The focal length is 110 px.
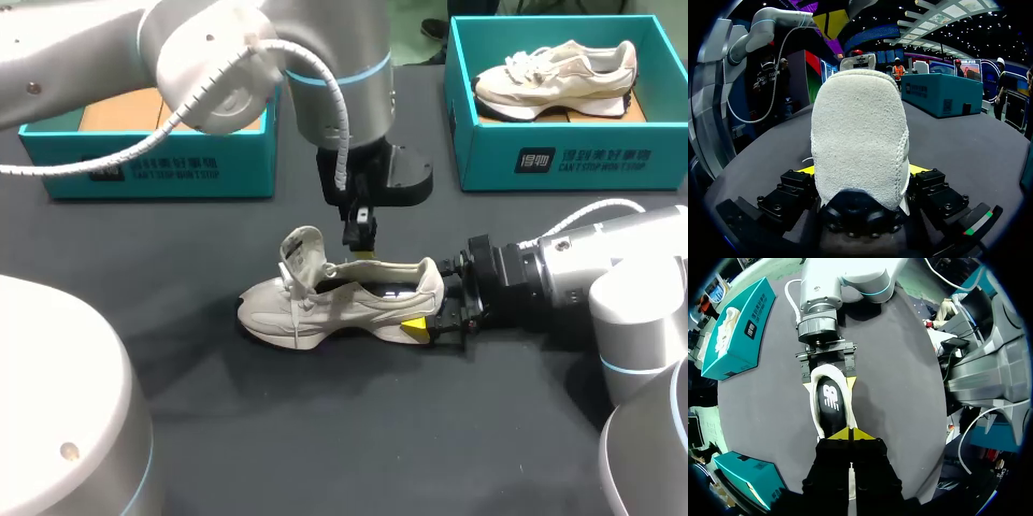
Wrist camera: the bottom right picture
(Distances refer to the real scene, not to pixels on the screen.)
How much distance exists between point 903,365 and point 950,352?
0.599m

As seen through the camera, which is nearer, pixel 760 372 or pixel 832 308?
pixel 832 308

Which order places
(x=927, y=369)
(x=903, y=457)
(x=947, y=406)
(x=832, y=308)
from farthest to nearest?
(x=947, y=406) > (x=927, y=369) > (x=903, y=457) > (x=832, y=308)

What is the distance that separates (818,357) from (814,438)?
220 mm

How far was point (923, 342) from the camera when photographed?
339mm

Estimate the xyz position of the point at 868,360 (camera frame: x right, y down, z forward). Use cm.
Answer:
(3.2, -7.2, 30.6)

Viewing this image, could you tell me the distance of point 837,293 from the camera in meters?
0.174

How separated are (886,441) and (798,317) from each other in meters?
0.390

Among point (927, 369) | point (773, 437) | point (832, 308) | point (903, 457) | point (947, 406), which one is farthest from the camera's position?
point (947, 406)

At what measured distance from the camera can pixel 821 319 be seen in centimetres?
14.2

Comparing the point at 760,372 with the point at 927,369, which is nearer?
the point at 760,372

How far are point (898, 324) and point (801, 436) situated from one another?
464mm

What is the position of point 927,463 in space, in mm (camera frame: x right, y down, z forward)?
(262, 285, 288)

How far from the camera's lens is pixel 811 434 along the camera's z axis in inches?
10.46

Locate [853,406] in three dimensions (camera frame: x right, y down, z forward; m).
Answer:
(-0.009, 0.052, 0.286)

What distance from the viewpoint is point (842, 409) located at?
0.800 feet

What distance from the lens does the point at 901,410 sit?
11.79 inches

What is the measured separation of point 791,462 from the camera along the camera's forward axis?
0.245 meters

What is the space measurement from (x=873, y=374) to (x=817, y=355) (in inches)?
6.34

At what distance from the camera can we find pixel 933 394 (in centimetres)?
31.8

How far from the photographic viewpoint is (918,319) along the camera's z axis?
35.2 cm

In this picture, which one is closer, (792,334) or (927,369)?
(792,334)

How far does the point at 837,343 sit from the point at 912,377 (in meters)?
0.238
